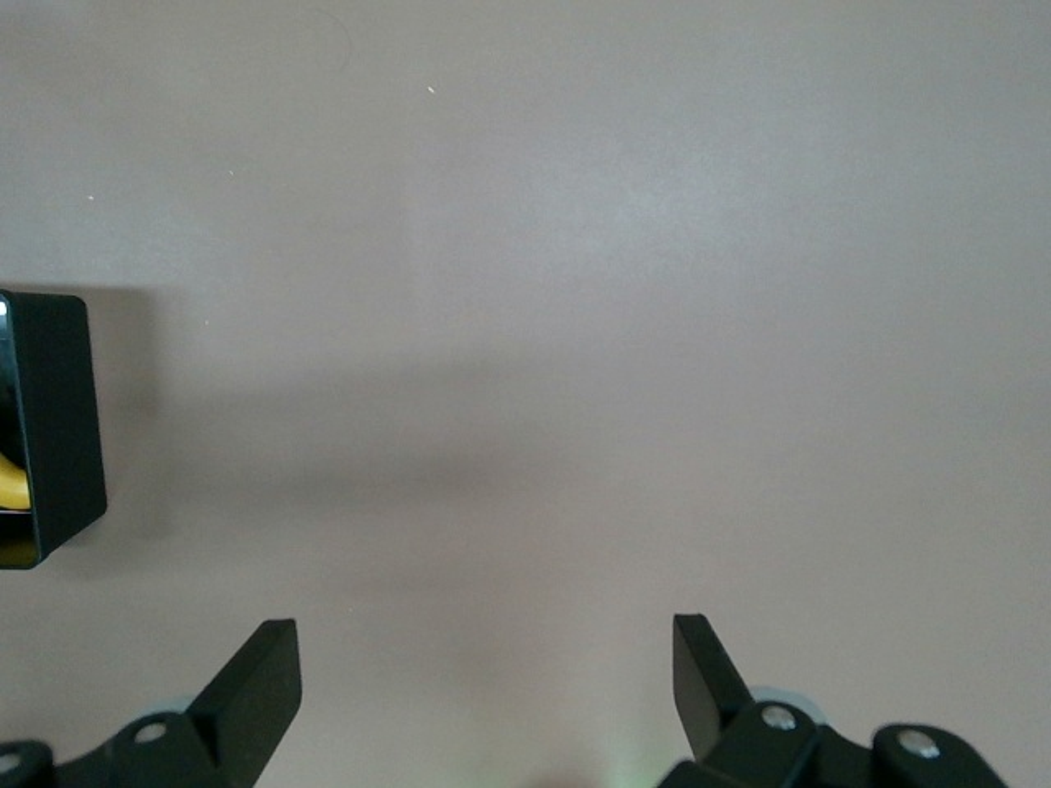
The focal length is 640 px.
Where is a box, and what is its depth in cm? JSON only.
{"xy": [50, 427], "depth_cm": 54.6}
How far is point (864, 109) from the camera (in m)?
0.56
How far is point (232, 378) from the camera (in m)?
0.61
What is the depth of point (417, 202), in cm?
58.0
